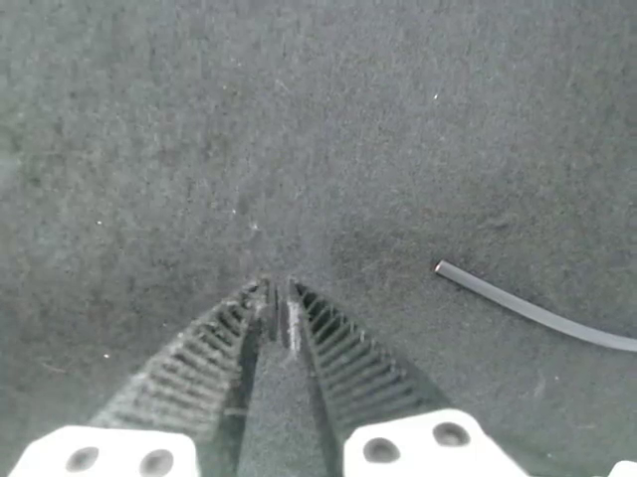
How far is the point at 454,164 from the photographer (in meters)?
0.15

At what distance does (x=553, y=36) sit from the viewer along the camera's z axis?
140 millimetres

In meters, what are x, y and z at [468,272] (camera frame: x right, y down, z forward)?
(0.053, 0.014, 0.153)

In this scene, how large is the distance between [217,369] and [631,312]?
0.471 ft

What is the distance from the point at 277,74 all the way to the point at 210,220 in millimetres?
52

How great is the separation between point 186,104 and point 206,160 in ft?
0.06

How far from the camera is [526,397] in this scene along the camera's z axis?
0.529ft

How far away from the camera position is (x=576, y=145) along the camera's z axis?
0.15m

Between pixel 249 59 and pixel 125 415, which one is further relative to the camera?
pixel 249 59

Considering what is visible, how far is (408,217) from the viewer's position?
150 millimetres

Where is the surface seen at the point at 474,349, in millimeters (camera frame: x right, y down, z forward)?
(56, 41, 158)

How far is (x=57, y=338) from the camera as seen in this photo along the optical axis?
157mm

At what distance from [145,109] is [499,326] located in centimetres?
13.8

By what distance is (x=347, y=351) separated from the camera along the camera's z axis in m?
0.10

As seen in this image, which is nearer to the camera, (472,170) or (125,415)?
(125,415)

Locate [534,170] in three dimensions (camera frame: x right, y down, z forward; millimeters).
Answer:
(72, -20, 147)

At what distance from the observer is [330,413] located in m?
0.08

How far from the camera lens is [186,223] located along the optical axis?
0.15m

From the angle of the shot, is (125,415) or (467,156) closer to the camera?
(125,415)

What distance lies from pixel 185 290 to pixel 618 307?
14.8 cm

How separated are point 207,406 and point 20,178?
0.11 meters
